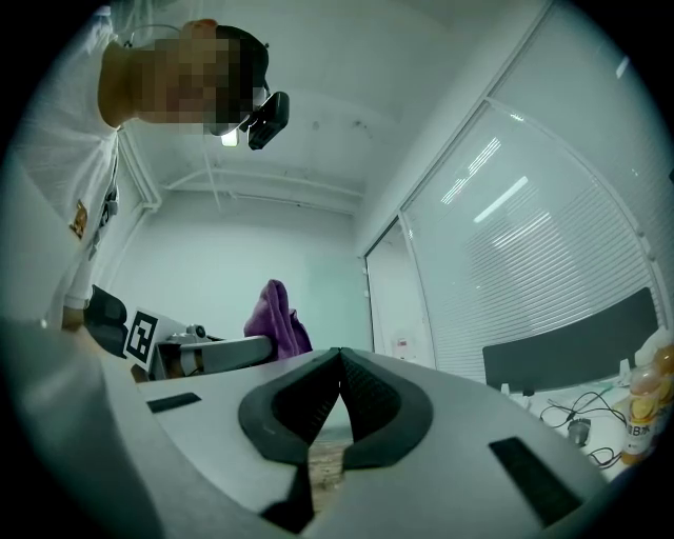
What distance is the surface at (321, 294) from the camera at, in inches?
Approx. 79 inches.
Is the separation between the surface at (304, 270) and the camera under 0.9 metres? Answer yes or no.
No.
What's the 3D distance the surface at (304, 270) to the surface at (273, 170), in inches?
Approx. 70 inches.
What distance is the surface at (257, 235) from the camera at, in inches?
Approx. 84 inches.
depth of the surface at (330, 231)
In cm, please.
Approx. 251 centimetres.
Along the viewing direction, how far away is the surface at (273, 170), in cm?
Approx. 225 centimetres.
